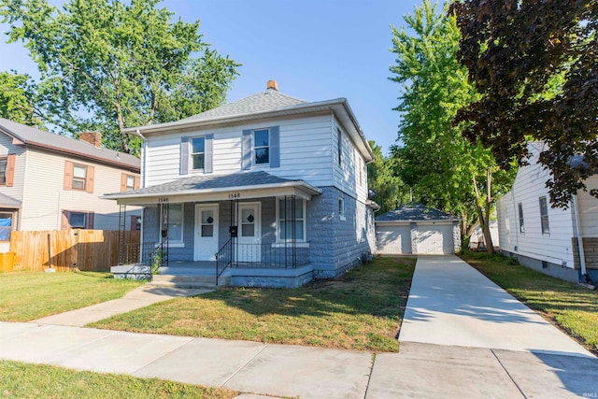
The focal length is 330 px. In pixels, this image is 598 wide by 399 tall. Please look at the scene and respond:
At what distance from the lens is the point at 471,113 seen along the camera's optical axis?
20.4ft

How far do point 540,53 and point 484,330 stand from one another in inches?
177

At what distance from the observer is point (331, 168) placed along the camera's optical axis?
10320 mm

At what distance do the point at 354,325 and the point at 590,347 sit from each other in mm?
3103

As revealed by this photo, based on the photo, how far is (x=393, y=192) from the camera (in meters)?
33.3

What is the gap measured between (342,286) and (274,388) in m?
5.76

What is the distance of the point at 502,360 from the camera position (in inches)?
157

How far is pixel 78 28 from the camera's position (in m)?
24.9

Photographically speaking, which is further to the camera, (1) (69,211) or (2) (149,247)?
(1) (69,211)

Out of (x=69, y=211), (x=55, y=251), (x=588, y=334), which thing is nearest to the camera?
(x=588, y=334)

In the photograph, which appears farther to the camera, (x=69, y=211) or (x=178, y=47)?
(x=178, y=47)

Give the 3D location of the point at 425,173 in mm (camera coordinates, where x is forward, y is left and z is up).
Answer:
(21703, -8275, 1710)

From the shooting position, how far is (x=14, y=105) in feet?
78.9

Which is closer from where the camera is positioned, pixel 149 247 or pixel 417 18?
pixel 149 247

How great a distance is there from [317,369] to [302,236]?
6.74 metres

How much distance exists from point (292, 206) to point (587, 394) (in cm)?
810

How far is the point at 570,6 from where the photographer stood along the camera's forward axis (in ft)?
14.9

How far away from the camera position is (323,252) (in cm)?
1022

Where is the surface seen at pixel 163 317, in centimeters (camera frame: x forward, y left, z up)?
(610, 250, -216)

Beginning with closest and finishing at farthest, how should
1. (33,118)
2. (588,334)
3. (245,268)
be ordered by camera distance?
1. (588,334)
2. (245,268)
3. (33,118)

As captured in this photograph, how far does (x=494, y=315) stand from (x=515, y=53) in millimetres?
4508

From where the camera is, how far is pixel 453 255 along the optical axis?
63.2ft

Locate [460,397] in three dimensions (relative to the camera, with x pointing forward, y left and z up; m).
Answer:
(3.11, -1.51, -1.85)
